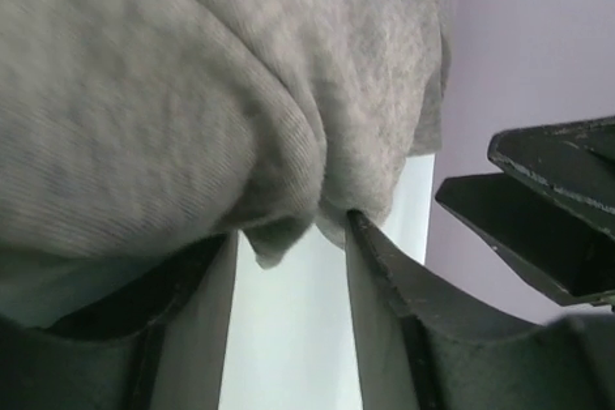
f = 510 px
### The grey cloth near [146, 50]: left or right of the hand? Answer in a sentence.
Relative to my fingers, the grey cloth is on my left.

